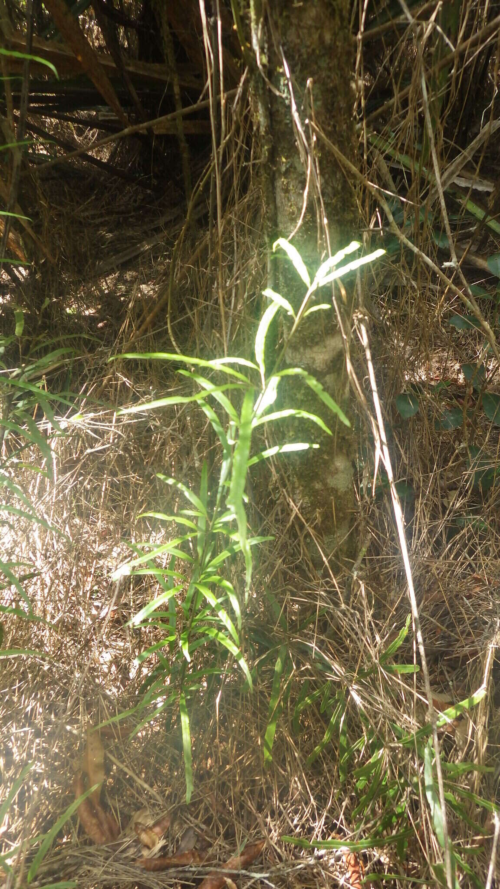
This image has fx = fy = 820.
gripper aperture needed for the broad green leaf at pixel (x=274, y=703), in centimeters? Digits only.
1.4
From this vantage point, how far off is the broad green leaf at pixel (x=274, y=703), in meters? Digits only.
0.937
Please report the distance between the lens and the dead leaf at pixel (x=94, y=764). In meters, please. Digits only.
0.992
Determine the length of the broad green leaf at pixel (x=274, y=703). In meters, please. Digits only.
0.134
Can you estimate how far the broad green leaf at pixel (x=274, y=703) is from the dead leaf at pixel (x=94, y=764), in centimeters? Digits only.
24.0
